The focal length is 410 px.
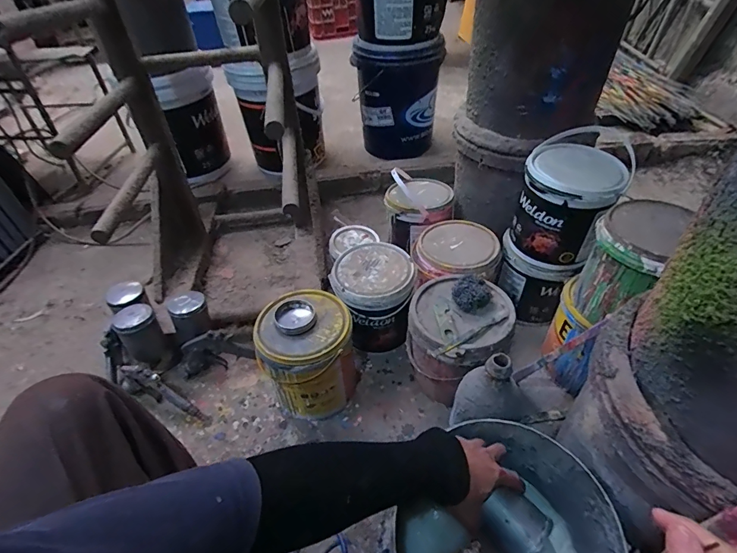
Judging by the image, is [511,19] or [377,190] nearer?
[511,19]

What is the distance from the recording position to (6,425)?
1.302 feet

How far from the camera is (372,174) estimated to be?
146.7 cm

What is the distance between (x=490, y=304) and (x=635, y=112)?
4.454ft

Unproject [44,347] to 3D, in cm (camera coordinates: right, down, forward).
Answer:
(-81.3, 18.0, 102.4)

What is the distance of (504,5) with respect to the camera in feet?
2.389

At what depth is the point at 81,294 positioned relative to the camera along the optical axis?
1.210 m

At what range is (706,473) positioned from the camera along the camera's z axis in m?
0.376

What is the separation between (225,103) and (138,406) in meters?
1.727

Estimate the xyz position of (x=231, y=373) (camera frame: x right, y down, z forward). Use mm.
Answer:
(-321, 227, 953)

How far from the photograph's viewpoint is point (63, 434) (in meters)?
0.403

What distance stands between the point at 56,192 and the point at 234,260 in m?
0.941

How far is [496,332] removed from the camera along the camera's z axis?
28.46 inches

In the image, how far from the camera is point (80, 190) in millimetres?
1626

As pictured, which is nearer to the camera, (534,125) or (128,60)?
(534,125)

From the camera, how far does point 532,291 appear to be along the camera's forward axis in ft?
3.056

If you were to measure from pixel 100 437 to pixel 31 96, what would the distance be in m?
1.763

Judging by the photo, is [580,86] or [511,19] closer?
[511,19]

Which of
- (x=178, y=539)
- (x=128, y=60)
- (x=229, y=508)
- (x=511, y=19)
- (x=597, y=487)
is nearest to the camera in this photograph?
(x=178, y=539)

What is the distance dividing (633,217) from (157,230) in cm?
106.6

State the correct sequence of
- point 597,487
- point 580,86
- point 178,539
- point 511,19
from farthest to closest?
1. point 580,86
2. point 511,19
3. point 597,487
4. point 178,539

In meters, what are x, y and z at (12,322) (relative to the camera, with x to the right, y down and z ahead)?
(-0.947, 0.124, 1.085)

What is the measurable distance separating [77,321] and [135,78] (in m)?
0.643
